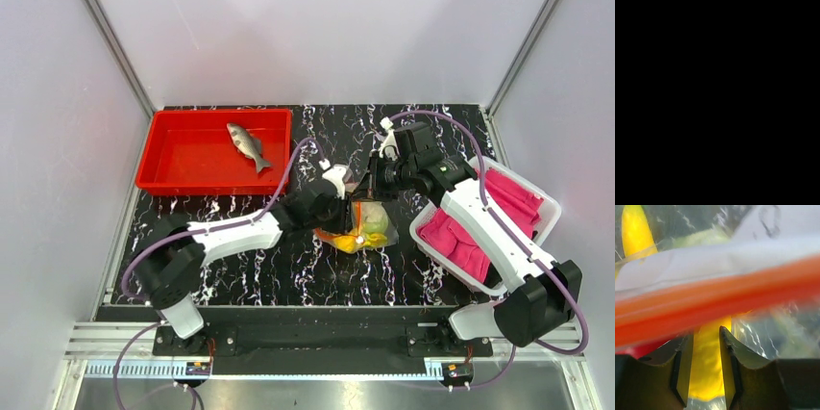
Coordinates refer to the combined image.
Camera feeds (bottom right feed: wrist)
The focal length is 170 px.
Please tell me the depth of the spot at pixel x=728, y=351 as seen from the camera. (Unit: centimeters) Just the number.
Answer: 9.7
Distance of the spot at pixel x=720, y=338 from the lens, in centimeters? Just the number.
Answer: 14.7
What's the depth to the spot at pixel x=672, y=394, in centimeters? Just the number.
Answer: 7.3
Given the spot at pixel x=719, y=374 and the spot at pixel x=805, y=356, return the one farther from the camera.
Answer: spot at pixel x=805, y=356
